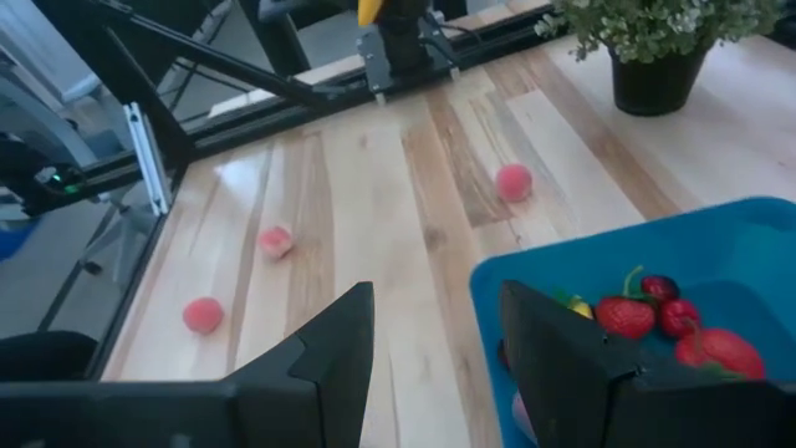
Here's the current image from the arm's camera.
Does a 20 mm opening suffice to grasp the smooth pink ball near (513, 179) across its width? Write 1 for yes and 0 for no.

0

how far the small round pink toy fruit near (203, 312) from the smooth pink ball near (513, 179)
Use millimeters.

305

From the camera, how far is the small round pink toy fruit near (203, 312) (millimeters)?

364

